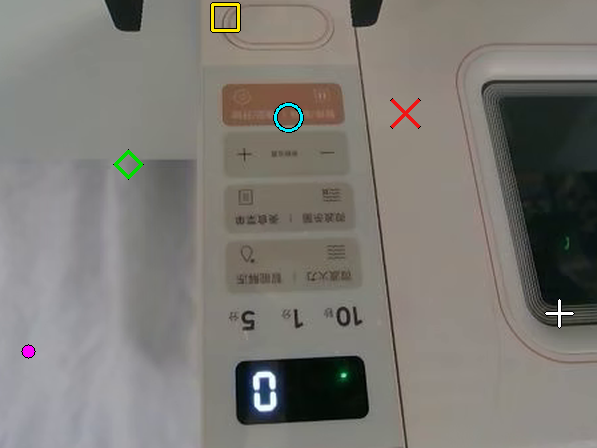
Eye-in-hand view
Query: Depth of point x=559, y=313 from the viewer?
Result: 9.4 inches
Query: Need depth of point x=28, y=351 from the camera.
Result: 20.6 inches
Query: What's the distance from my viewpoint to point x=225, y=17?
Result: 10.5 inches
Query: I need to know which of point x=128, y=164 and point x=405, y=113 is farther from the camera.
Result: Point x=128, y=164
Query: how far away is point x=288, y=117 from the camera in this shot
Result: 9.9 inches
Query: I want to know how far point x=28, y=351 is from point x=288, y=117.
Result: 16.7 inches
